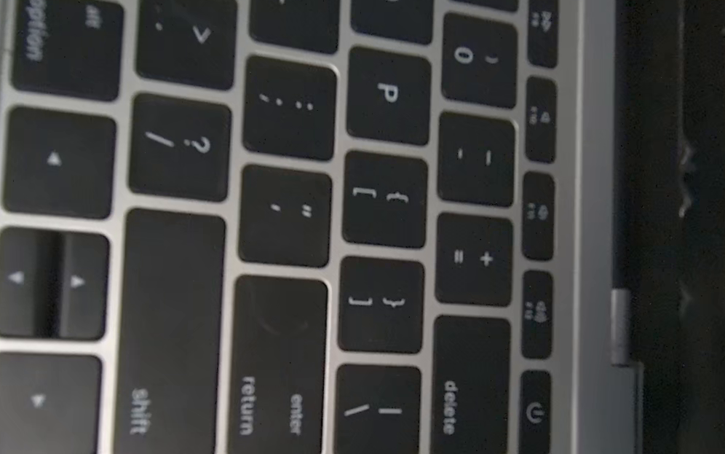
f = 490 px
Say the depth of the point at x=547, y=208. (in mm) It's roughly 100 mm from the lens.
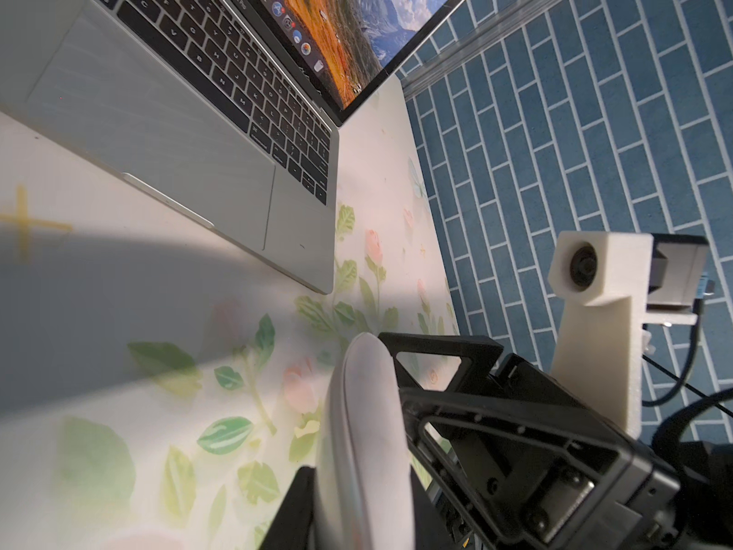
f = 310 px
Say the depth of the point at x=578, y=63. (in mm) It's roughly 606 mm from the lens.
